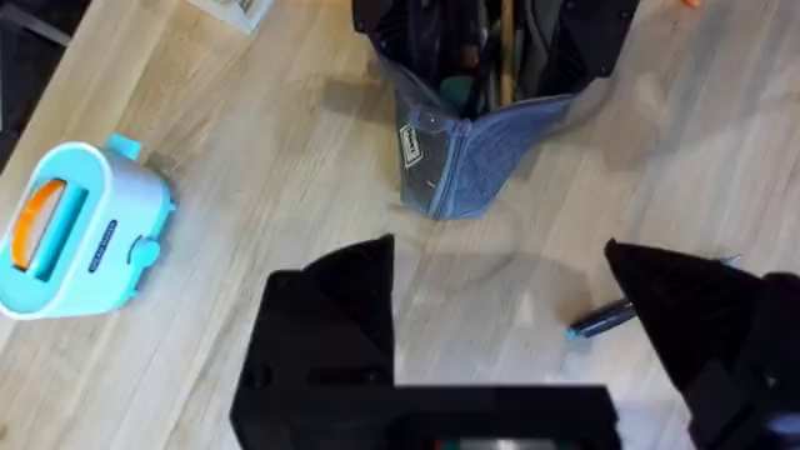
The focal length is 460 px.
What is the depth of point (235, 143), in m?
0.425
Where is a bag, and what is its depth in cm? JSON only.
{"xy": [463, 150], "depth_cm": 30.8}
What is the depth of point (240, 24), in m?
0.422
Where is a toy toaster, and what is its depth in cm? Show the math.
Pixel: (70, 273)
Edge pixels: (47, 317), (130, 140)
Size in the image = √((130 − 47)² + (317 − 140)²) = 195 px
True size ≈ 14.4 cm
Distance from the camera = focal length × true size / size in the image = 460 × 14.4 / 195 = 34.0 cm
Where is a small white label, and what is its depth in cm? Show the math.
Pixel: (413, 151)
Edge pixels: (407, 125), (414, 164)
Size in the image = √((414 − 407)² + (164 − 125)²) = 40 px
True size ≈ 3.1 cm
Distance from the camera = focal length × true size / size in the image = 460 × 3.1 / 40 = 35.6 cm
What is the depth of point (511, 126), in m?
0.324
